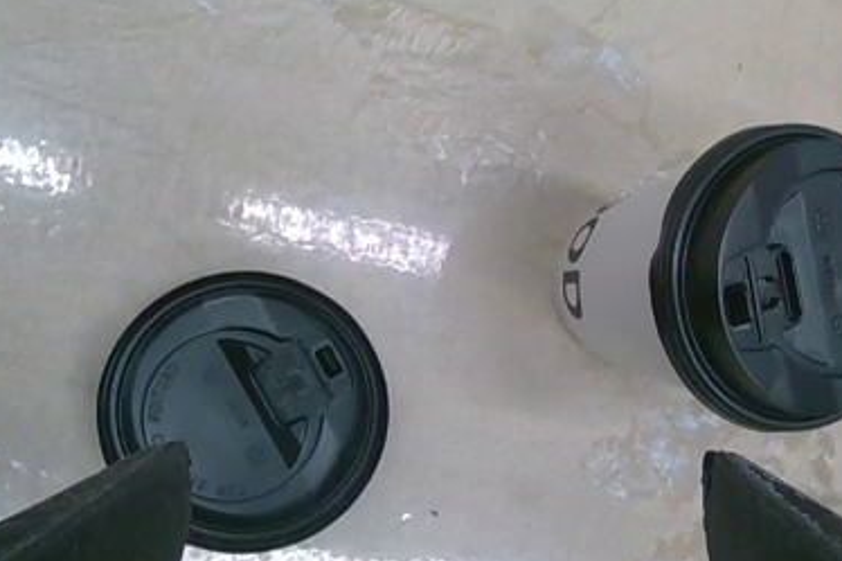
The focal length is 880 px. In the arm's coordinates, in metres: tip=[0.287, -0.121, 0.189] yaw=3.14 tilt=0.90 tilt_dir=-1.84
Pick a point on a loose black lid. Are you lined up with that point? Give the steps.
Loose black lid: at (244, 413)
Going straight down, the gripper lands at: (311, 397)
Error right in the image ≈ -0.022 m
Error up in the image ≈ -0.005 m
Image right, in the arm's axes = (cos(yaw), sin(yaw)) = (cos(3.14), sin(3.14)) = (-1.000, 0.002)
Image up, in the arm's axes = (-sin(yaw), cos(yaw)) = (-0.002, -1.000)
Move = error right · image right + error up · image up = -0.022 · (-1.000, 0.002) + (-0.005) · (-0.002, -1.000) = (0.022, 0.005) m
New position = tip + move = (0.287, -0.121) + (0.022, 0.005) = (0.309, -0.116) m
Distance to move = √(0.022² + 0.005²) = 0.023 m
Lined up (within 0.02 m)? 0.023 ≥ 0.02, so no
